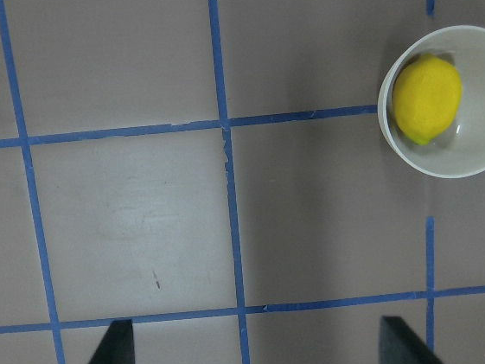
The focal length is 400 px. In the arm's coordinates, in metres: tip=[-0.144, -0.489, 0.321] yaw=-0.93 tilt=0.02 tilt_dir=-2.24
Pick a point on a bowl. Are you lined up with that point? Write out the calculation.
Bowl: pixel (428, 168)
Going straight down, the gripper lands at: (233, 194)
Error right in the image ≈ 0.205 m
Error up in the image ≈ 0.033 m
Image right, in the arm's axes = (cos(yaw), sin(yaw)) = (cos(-0.93), sin(-0.93)) = (0.598, -0.802)
Image up, in the arm's axes = (-sin(yaw), cos(yaw)) = (0.802, 0.598)
Move = error right · image right + error up · image up = 0.205 · (0.598, -0.802) + 0.033 · (0.802, 0.598) = (0.149, -0.145) m
Target = tip + move = (-0.144, -0.489) + (0.149, -0.145) = (0.005, -0.634) m
Length of the move = √(0.149² + (-0.145)²) = 0.208 m
Lined up (within 0.02 m)? 0.208 ≥ 0.02, so no
